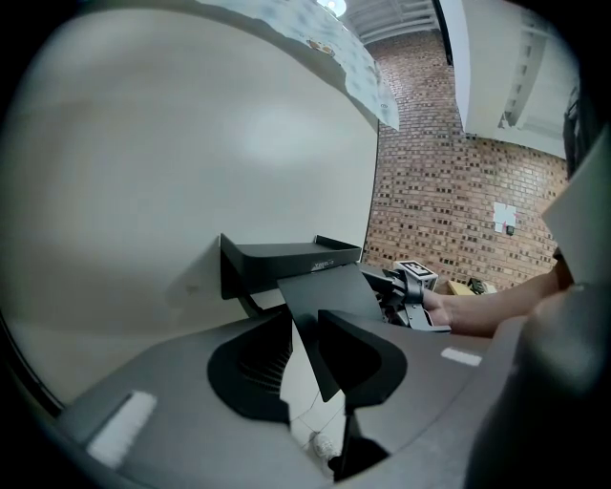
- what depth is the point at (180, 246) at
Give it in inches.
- 5.4 in
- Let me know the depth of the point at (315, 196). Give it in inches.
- 10.3 in
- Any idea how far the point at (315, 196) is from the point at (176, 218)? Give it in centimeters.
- 21.8 cm
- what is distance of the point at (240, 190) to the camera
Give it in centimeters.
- 17.2 cm
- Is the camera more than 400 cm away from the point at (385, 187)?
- No
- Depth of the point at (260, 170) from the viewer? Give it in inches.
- 7.2 in
